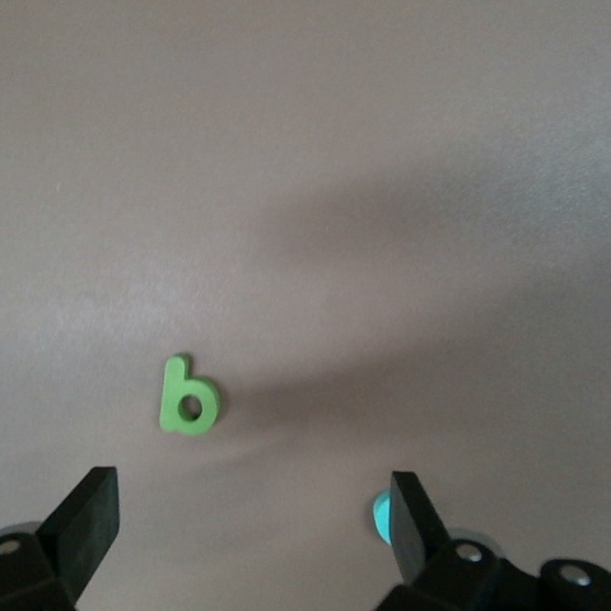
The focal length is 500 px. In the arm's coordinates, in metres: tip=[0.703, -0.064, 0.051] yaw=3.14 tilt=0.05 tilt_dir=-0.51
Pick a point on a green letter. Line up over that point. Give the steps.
Green letter: pixel (177, 387)
Spot straight below the gripper: (266, 444)
Offset right in the picture ≈ -0.037 m
Offset up in the picture ≈ 0.027 m
Picture right, in the arm's axes = (cos(yaw), sin(yaw)) = (cos(3.14), sin(3.14)) = (-1.000, 0.002)
Picture up, in the arm's axes = (-sin(yaw), cos(yaw)) = (-0.002, -1.000)
Move = offset right × picture right + offset up × picture up = -0.037 × (-1.000, 0.002) + 0.027 × (-0.002, -1.000) = (0.037, -0.027) m
Goal = tip + move = (0.703, -0.064) + (0.037, -0.027) = (0.740, -0.091) m
Length of the move = √(0.037² + (-0.027)²) = 0.046 m
Lined up before moving (within 0.02 m)? 0.046 ≥ 0.02, so no
